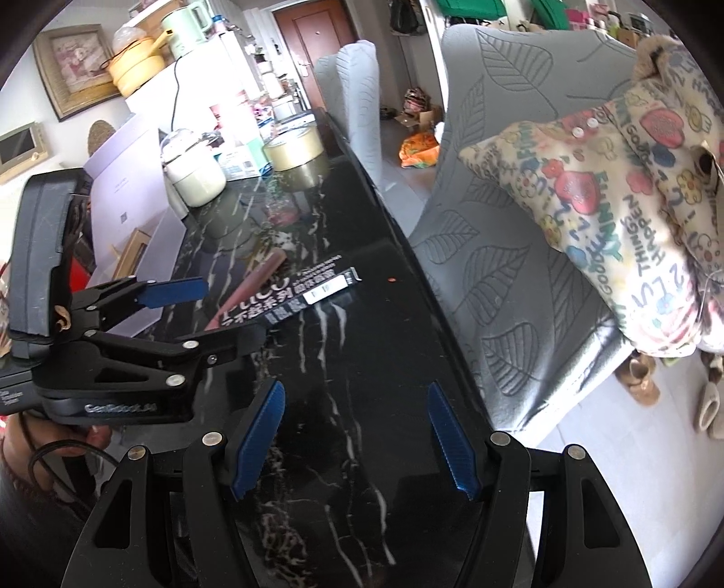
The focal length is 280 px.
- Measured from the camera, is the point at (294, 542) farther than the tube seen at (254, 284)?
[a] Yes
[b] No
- b
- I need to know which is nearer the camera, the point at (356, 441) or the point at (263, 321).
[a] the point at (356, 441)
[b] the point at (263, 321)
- a
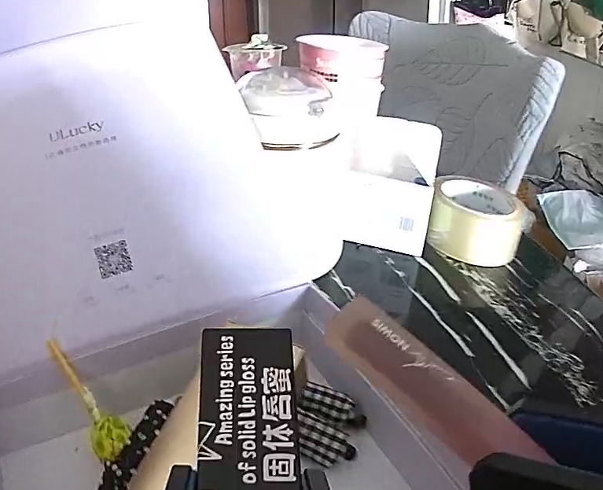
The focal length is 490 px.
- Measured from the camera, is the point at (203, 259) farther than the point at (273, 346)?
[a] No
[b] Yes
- b
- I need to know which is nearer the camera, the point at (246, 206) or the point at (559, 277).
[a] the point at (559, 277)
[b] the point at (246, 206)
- b
